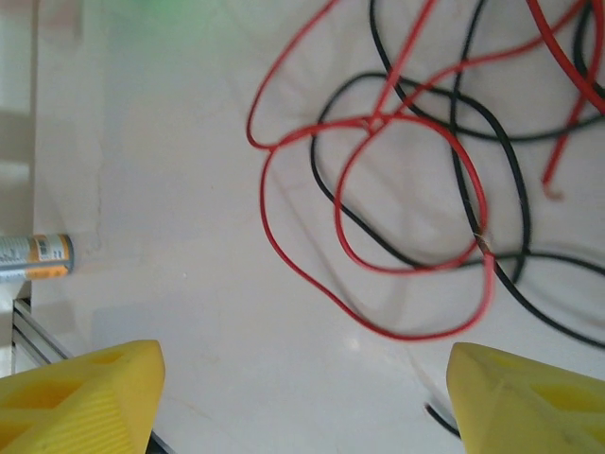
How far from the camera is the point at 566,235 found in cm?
15.3

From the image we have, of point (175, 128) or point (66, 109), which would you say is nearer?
point (175, 128)

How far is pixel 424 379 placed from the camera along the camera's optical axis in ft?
0.631

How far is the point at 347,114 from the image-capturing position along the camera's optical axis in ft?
0.703

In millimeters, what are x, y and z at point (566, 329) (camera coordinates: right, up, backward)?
(111, -43, -153)

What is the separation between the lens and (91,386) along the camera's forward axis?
2.69 inches

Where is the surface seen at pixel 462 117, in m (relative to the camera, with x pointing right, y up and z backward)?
(0.077, 0.052, -0.176)

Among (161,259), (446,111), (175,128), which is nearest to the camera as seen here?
(446,111)

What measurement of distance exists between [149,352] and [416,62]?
179 millimetres

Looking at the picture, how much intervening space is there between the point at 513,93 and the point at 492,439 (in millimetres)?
146

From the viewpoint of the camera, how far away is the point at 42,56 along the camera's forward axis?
488mm

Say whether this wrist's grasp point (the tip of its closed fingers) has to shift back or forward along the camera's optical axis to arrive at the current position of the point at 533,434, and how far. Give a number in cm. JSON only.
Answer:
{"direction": "back", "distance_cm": 3.2}

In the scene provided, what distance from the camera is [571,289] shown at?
0.502 ft

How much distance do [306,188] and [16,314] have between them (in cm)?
60.3

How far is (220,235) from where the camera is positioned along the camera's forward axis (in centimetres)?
28.4

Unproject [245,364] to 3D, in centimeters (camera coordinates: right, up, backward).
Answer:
(-4.1, -10.2, -27.4)

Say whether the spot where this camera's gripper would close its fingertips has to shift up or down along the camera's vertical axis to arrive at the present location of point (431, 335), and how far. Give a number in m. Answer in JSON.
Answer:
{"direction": "down", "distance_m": 0.022}

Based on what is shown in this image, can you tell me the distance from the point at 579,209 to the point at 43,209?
1.923 feet

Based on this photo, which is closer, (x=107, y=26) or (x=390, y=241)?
(x=390, y=241)

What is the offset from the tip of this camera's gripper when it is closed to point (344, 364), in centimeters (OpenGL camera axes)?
(2.5, -4.9, -12.7)

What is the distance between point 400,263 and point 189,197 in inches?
7.33

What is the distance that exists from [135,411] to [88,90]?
43.1 cm

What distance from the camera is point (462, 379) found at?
87 mm

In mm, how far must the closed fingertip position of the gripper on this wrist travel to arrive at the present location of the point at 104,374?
46

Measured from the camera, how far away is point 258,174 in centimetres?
25.8

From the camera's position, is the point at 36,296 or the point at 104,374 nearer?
the point at 104,374

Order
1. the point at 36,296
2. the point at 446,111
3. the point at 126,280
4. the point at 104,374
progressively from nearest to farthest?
1. the point at 104,374
2. the point at 446,111
3. the point at 126,280
4. the point at 36,296
